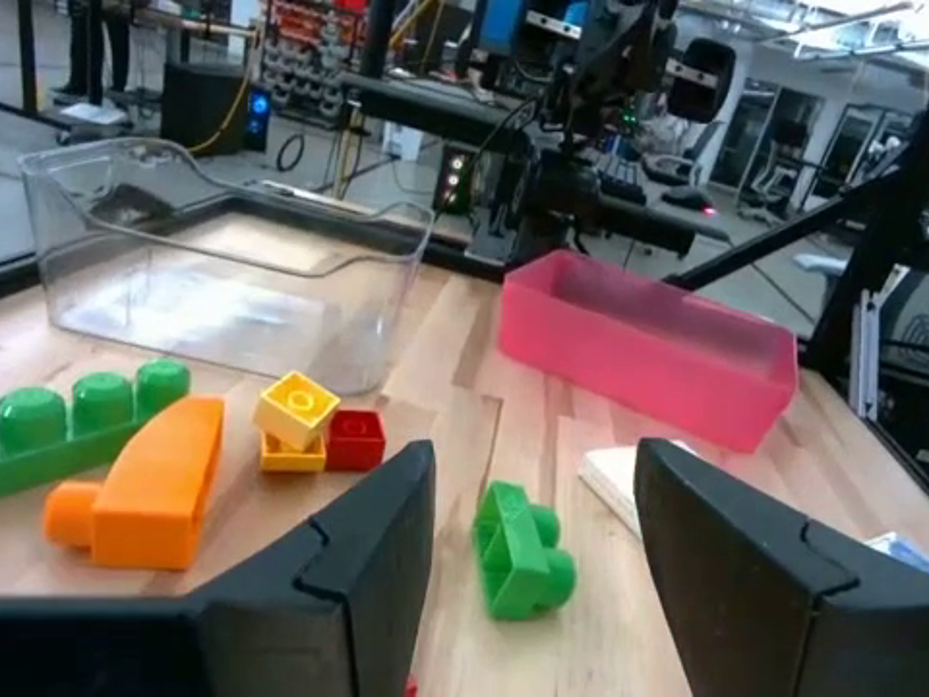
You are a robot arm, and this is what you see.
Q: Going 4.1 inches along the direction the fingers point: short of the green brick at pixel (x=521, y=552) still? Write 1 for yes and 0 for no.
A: 1
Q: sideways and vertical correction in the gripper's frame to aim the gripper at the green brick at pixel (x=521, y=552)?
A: right by 0.2 inches and down by 4.9 inches
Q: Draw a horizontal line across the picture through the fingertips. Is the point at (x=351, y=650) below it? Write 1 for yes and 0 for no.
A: 1
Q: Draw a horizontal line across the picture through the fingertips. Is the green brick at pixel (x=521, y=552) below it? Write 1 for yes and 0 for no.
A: 1
